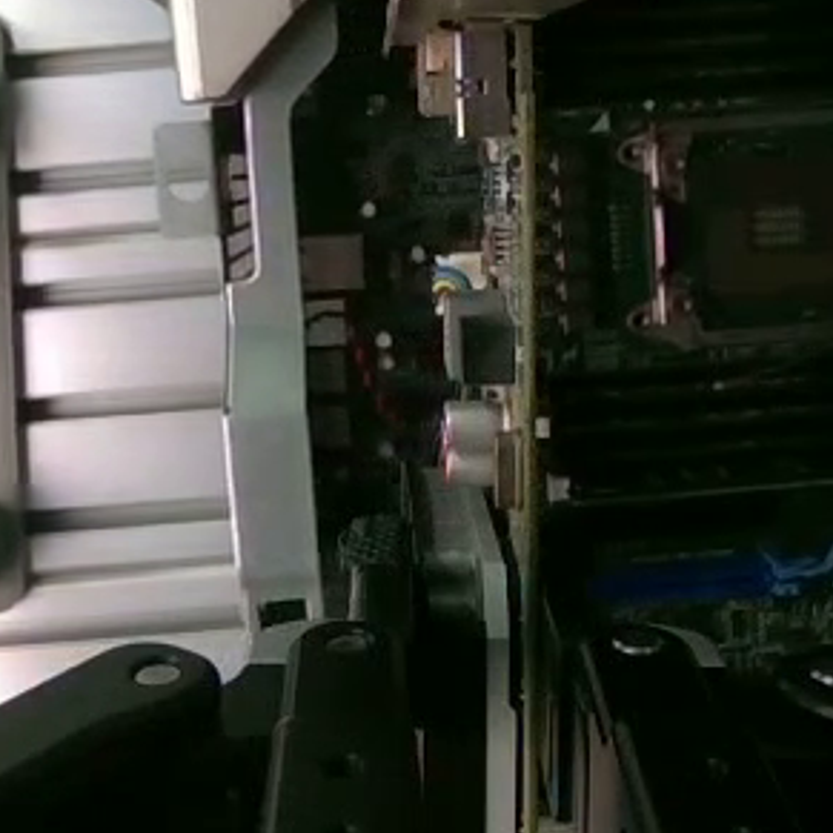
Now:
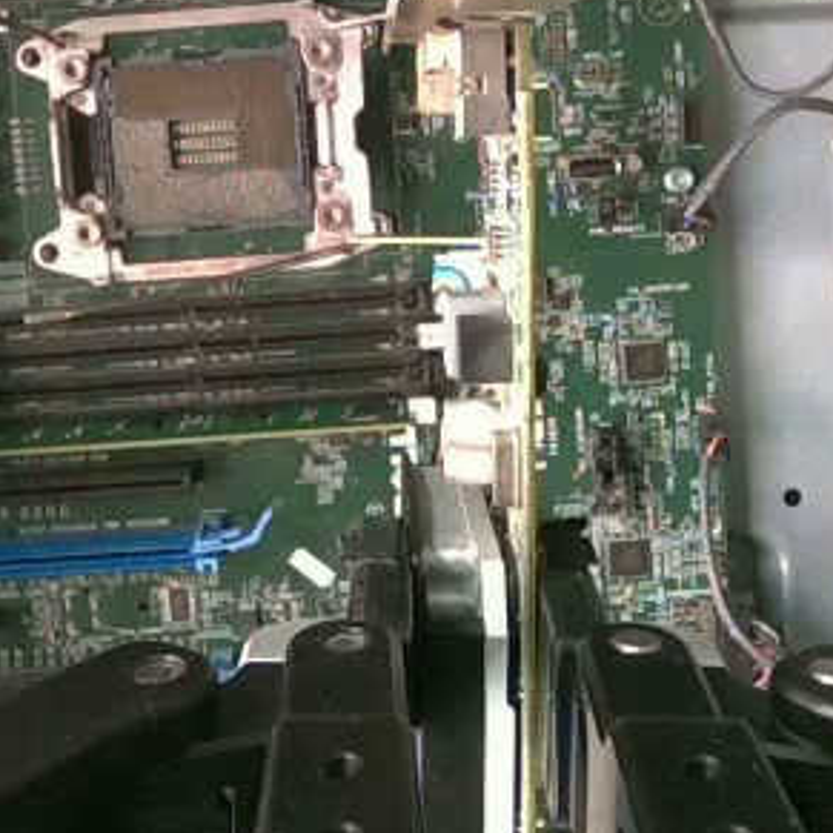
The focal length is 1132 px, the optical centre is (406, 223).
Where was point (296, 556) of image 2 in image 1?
out of view
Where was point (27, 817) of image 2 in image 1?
on the gripper
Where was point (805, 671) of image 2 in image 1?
on the gripper
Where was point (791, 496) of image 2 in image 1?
out of view
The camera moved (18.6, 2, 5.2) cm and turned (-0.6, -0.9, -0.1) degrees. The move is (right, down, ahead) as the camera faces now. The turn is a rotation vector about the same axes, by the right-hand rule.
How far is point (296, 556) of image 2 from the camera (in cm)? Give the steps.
Same point in image 1: out of view, so can't triangulate
Depth ≈ 33.0 cm
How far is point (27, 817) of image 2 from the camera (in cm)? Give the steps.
Same point in image 1: it moves with the camera, so can't triangulate
Depth ≈ 8.3 cm
